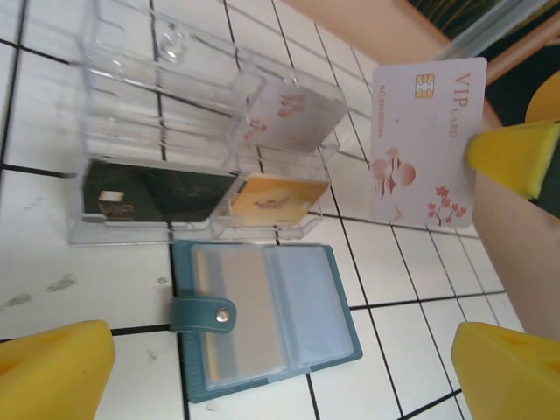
For a person facing the camera, which one is on their right, the pale card at column 238, row 315 or the black card at column 149, row 194? Answer: the black card
To pass between the gold card at column 273, row 197 and the black card at column 149, row 194 without going around either, which side of the black card at column 149, row 194 should the fingers skim past, left or right? Answer: right
Judging sizes from this photo as if everything were the same distance away, would you underestimate or overestimate the size of the gold card at column 273, row 197 relative to the white VIP credit card at column 425, row 141? Answer: underestimate
In top-left-origin pixel coordinates, is the y of the pale card at column 238, row 315 minus the y of the black card at column 149, row 194 positive or negative? Answer: positive
If the white floral card at column 297, row 109 were exchanged with the white VIP credit card at column 425, row 141, would the white floral card at column 297, row 109 have to travel leftward in the camera's view? Answer: no
If something struck the white VIP credit card at column 425, row 141 on its left as seen in the photo, would the white VIP credit card at column 425, row 141 move toward the middle or the edge of the frame? Answer: the edge
